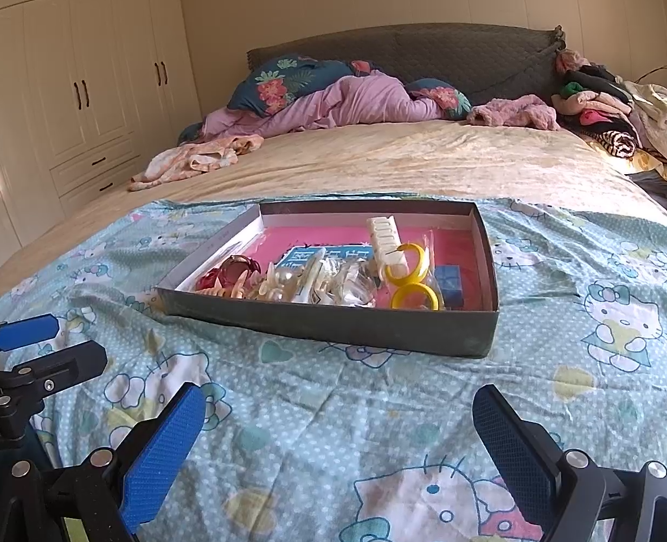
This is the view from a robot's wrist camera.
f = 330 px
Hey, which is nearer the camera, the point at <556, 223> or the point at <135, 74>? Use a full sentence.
Of the two, the point at <556, 223> and the point at <135, 74>, the one nearest the camera is the point at <556, 223>.
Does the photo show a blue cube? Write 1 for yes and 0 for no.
1
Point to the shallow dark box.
<341, 327>
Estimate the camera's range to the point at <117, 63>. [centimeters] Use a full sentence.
Seen from the camera, the point at <117, 63> lies at a depth of 174.7 cm.
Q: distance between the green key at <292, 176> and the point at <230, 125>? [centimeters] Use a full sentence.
I can't see the green key here.
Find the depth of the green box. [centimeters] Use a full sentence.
No green box in view, so I can't say.
